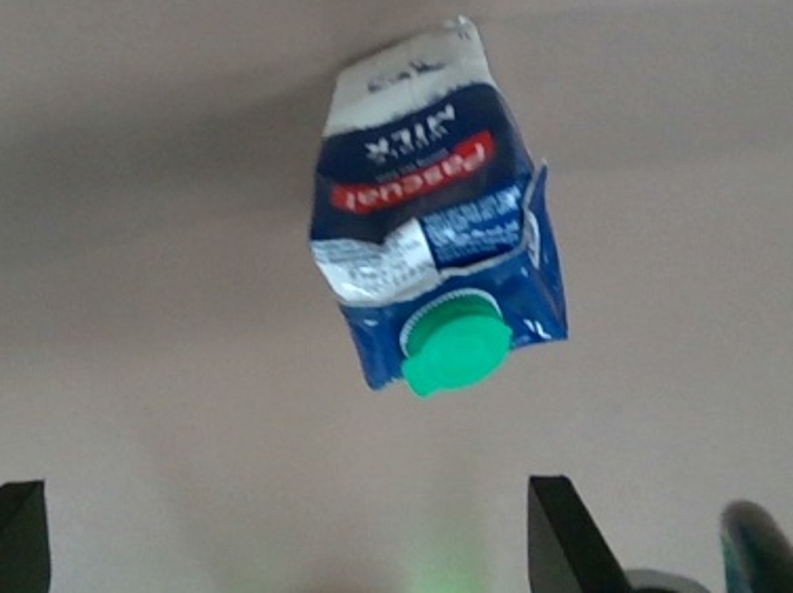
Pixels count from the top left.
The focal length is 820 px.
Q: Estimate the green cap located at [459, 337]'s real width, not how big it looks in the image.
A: 1.3 in
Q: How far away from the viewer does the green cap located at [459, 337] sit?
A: 9.7 in
